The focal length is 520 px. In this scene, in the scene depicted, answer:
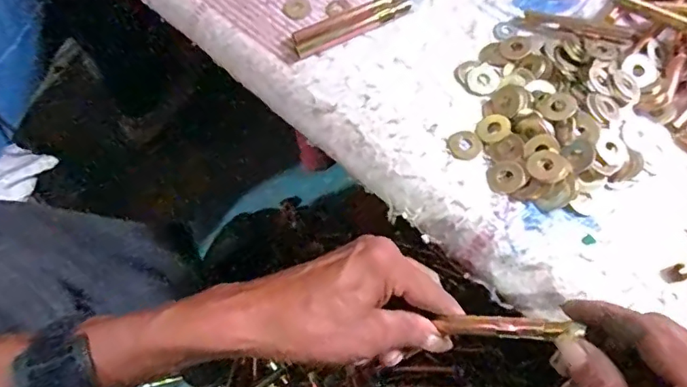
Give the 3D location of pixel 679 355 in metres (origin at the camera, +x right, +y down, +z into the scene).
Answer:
(0.148, 0.071, 0.222)

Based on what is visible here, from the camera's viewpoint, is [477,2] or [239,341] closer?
[239,341]

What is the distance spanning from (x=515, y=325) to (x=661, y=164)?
18.7 centimetres

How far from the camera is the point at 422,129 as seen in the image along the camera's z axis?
39.3cm

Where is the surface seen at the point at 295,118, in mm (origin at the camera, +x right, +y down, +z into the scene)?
(-38, -60, 419)

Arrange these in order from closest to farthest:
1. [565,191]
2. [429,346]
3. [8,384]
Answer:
[8,384]
[429,346]
[565,191]

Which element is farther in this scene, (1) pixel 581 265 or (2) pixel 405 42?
(2) pixel 405 42

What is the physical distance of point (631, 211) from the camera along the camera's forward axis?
36.4cm

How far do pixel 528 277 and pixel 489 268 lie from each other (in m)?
0.026

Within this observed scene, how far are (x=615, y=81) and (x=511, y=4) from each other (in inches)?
4.47

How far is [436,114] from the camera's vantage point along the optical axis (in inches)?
15.68

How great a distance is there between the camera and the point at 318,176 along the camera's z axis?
0.914 m

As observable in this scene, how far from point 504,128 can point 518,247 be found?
90 millimetres

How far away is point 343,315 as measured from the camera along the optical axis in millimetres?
286

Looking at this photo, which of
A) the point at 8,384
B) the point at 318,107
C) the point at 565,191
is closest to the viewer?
the point at 8,384

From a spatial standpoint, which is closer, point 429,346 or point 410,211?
point 429,346

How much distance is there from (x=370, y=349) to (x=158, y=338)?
113 mm

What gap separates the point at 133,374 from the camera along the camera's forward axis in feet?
0.929

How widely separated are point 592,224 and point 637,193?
4.5 cm

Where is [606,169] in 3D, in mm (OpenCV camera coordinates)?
(182, -17, 354)

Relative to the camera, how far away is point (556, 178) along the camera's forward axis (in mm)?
351

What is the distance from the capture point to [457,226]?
36.6 centimetres

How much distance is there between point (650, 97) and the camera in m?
0.382
